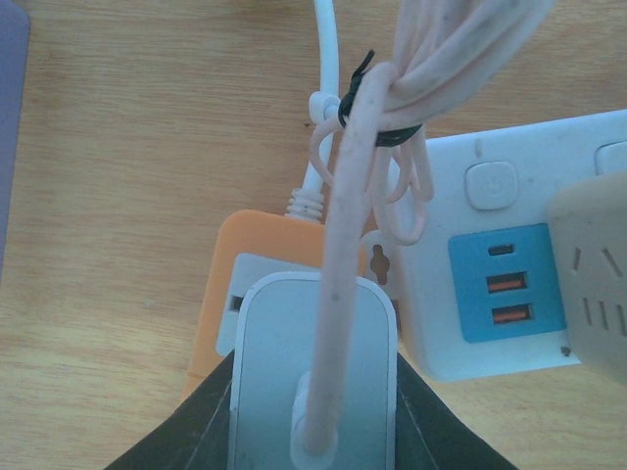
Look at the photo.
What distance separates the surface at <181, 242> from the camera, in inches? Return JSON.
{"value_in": 6.1}

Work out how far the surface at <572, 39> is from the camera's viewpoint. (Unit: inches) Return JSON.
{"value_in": 6.0}

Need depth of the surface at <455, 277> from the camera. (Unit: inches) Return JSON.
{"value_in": 4.7}

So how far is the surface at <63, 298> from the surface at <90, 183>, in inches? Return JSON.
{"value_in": 1.9}

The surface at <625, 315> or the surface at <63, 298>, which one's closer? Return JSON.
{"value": "surface at <625, 315>"}

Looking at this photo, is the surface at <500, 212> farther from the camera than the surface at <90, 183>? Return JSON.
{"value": false}

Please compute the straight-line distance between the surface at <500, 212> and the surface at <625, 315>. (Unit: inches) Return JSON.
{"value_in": 1.7}

